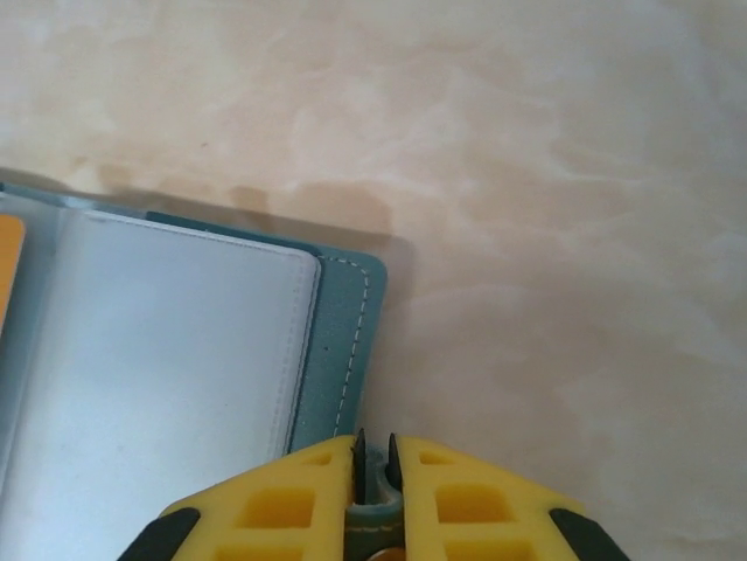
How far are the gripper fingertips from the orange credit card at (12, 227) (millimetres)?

The distance separating the orange credit card at (12, 227) from the fingertips is 94 mm.

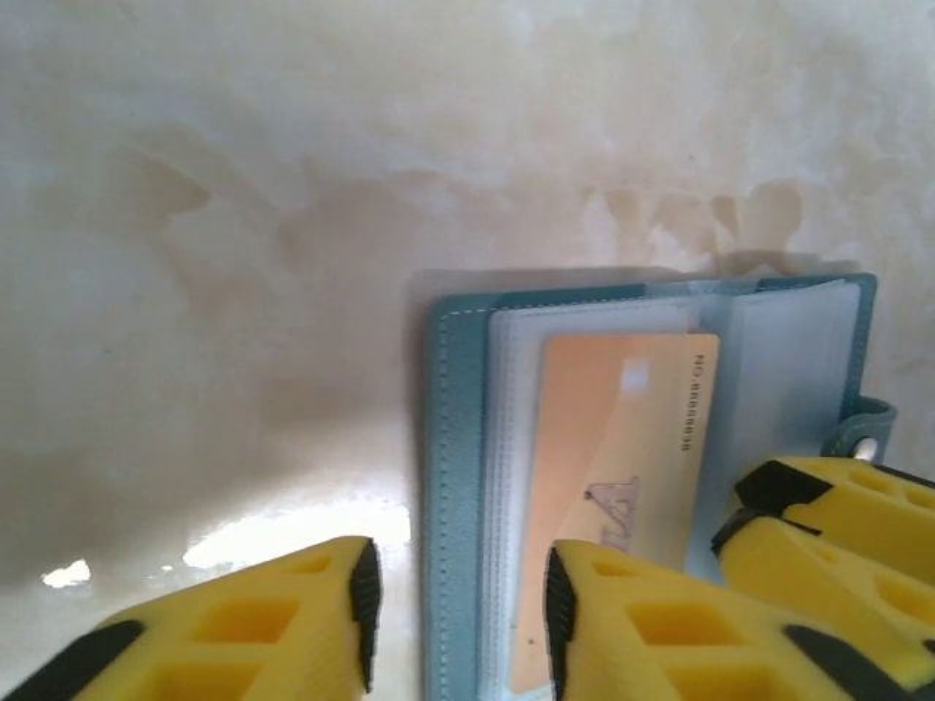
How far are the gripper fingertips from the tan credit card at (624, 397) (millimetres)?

The distance separating the tan credit card at (624, 397) from the fingertips is 60 mm.

